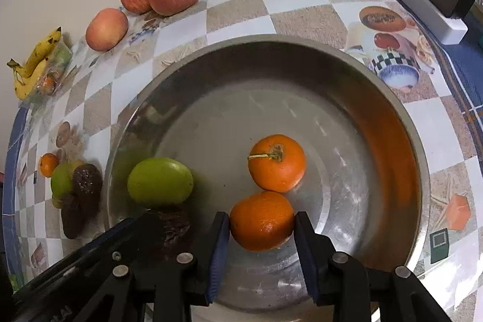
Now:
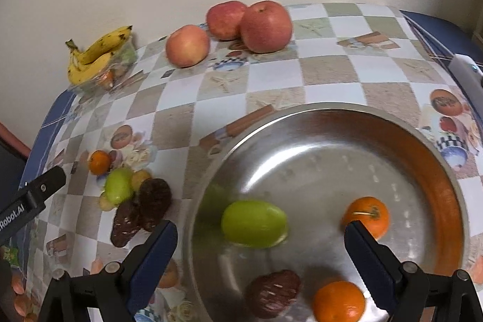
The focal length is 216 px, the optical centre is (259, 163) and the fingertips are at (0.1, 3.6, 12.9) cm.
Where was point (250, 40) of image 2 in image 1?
[157, 6]
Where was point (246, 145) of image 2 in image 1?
[145, 108]
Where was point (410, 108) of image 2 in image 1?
[333, 30]
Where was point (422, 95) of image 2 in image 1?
[349, 14]
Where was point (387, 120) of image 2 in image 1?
[294, 44]
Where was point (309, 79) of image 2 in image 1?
[213, 25]
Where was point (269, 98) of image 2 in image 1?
[174, 56]
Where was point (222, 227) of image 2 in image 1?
[129, 191]
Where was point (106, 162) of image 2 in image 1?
[53, 162]
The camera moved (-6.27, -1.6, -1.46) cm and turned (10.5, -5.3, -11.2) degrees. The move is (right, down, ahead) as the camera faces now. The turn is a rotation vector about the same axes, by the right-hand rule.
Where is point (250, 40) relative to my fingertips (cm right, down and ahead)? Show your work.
Match in image 1: (157, 6)
Lens distortion: too large to triangulate
Depth by eye ≈ 26.5 cm
Right of the camera ≈ -1.1 cm
Down from the camera ≈ -17.0 cm
Offset = (right, down, depth) − fingertips = (-1.1, -17.0, 26.5) − (0.1, 3.6, 12.9) = (-1.2, -20.6, 13.6) cm
Between the fingers? no
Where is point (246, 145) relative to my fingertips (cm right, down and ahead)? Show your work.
Match in image 1: (145, 108)
Lens distortion: too large to triangulate
Depth by eye ≈ 19.1 cm
Right of the camera = (x − centre x) × depth / focal length = (246 − 259) × 19.1 / 216 = -1.1 cm
Down from the camera = (y − centre y) × depth / focal length = (145 − 163) × 19.1 / 216 = -1.6 cm
Offset = (right, down, depth) − fingertips = (-1.1, -1.6, 19.1) − (0.1, 3.6, 12.9) = (-1.2, -5.2, 6.2) cm
Between the fingers? no
